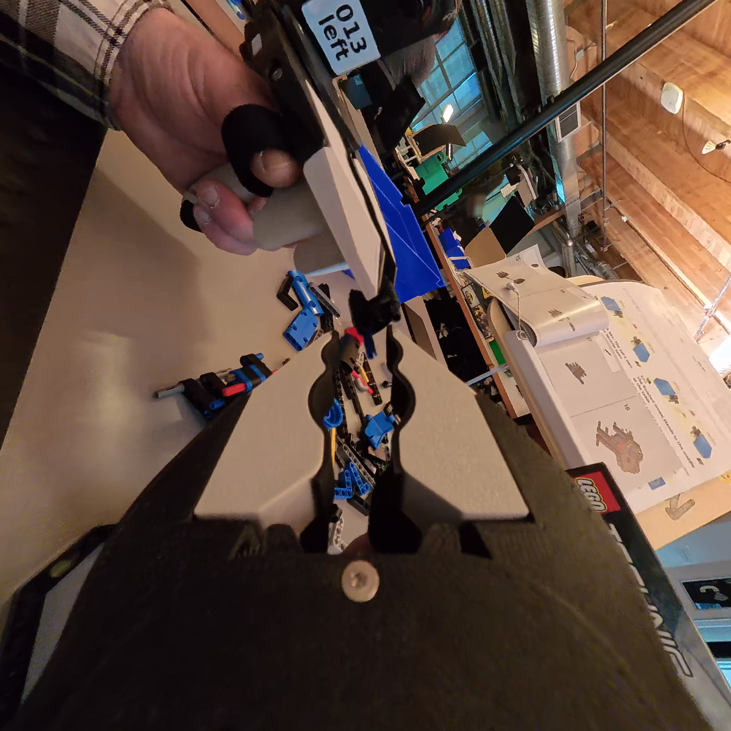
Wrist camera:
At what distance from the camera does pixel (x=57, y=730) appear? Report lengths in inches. About 1.4 inches.
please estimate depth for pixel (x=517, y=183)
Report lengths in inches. Its depth is about 84.3 inches.
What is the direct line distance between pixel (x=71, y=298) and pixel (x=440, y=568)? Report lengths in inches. That's roughly 8.6 inches.
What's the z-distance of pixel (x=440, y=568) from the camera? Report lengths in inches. About 2.0 inches from the camera.
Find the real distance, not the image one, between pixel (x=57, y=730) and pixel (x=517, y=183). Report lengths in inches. Estimated: 105.7 inches.
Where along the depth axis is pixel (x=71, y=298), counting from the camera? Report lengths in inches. About 6.6 inches from the camera.
